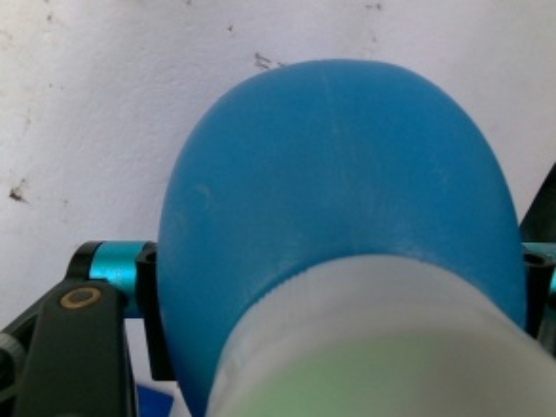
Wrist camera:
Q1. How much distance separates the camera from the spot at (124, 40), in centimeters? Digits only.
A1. 19.6

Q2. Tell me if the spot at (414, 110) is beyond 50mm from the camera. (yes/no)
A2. Yes

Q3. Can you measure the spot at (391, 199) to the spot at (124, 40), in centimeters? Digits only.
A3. 16.8

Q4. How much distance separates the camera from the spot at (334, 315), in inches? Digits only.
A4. 2.4

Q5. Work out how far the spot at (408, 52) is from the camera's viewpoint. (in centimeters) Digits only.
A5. 19.8

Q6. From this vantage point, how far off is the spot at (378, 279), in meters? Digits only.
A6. 0.068

